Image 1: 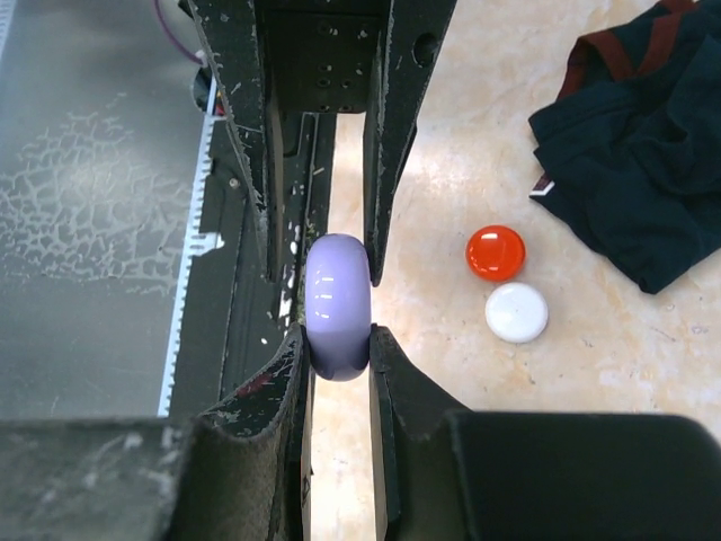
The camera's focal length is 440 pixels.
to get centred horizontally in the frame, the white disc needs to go left.
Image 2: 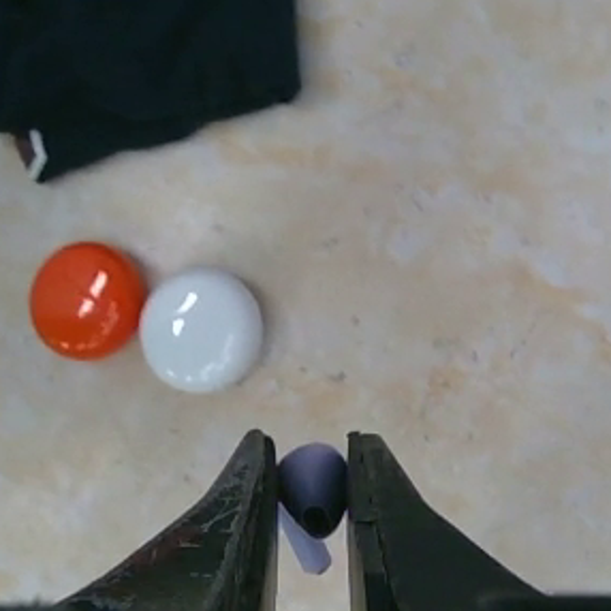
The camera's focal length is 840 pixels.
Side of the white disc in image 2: left.
